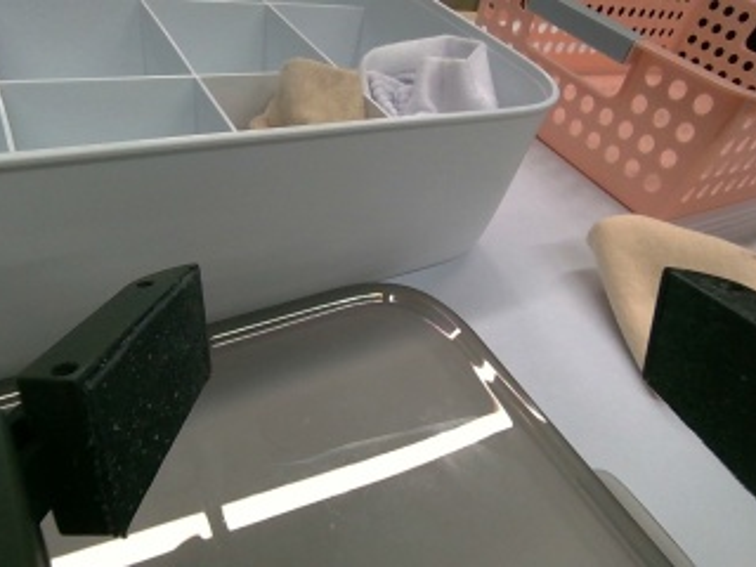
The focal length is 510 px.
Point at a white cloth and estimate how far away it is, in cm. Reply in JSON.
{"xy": [426, 76], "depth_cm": 21.2}
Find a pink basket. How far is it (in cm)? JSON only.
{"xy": [698, 126], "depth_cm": 25.6}
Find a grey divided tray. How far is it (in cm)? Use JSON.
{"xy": [74, 171], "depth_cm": 10.8}
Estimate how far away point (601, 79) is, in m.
0.473
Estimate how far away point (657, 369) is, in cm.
9.3
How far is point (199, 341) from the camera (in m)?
0.092
